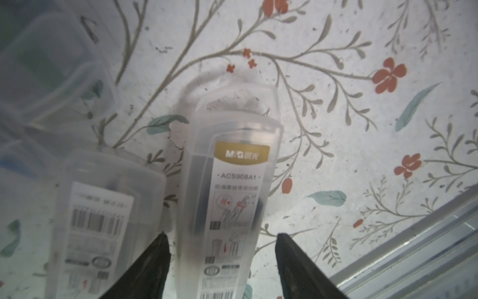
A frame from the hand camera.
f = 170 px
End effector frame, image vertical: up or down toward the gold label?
up
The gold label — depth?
3.0 inches
